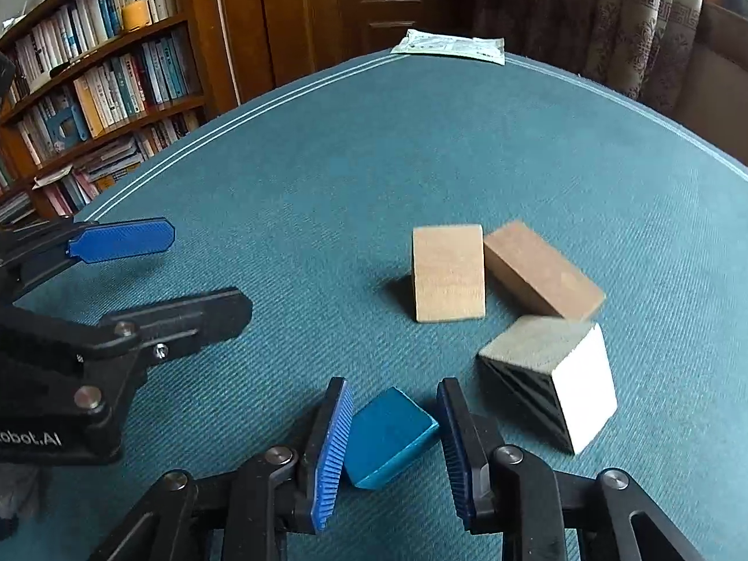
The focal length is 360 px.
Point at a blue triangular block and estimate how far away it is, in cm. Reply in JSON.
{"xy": [389, 438], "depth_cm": 10.6}
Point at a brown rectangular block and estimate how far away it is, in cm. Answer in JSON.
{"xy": [543, 271], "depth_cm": 14.6}
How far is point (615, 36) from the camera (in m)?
0.507
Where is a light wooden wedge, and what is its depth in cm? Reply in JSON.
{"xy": [448, 274], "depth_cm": 14.6}
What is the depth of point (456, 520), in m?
0.102
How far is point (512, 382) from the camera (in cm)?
12.6
